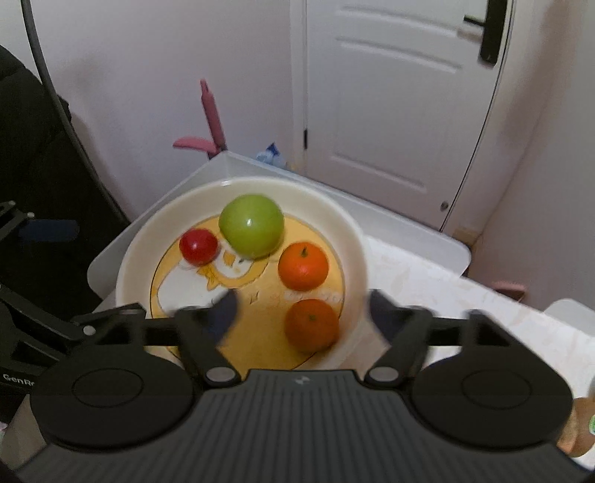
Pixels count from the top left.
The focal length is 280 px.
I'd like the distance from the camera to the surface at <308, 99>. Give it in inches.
45.4 inches.
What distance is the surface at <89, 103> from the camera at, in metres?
0.451 metres.
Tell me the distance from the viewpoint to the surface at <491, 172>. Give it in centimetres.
90.5 centimetres.
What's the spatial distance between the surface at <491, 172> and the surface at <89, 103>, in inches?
52.6 inches.
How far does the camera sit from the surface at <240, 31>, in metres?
0.737 metres.
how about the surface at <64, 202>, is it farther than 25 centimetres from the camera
Yes.
